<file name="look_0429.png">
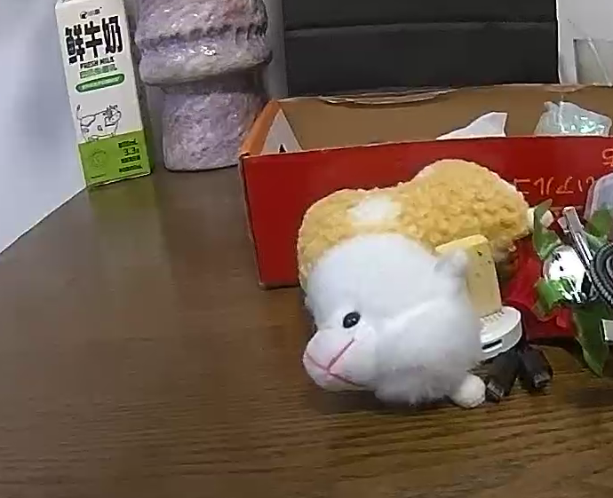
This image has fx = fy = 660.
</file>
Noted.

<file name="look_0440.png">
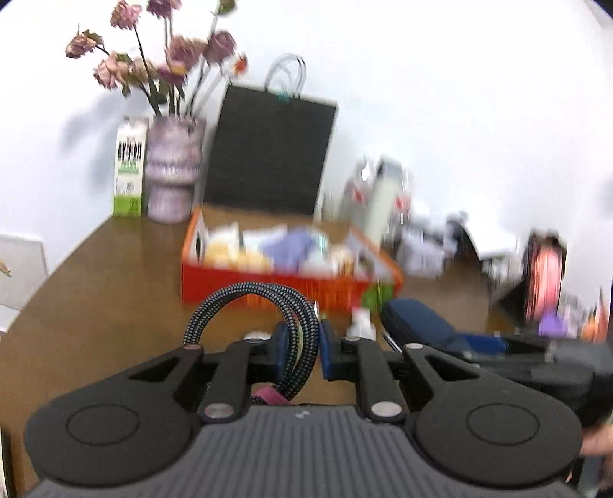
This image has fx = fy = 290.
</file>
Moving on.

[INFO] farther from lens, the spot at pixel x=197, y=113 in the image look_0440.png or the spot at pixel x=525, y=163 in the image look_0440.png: The spot at pixel x=525, y=163 in the image look_0440.png
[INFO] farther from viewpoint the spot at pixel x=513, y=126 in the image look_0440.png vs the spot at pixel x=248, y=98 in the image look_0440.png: The spot at pixel x=513, y=126 in the image look_0440.png
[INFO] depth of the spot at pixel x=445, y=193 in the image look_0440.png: 81.4 cm
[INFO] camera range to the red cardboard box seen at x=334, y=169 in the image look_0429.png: 31.8 cm
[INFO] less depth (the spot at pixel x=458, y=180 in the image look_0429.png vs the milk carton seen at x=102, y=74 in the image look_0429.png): The spot at pixel x=458, y=180 in the image look_0429.png
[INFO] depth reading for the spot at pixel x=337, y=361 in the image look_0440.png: 9.3 cm
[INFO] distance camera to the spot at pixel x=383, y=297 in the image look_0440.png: 43.3 cm
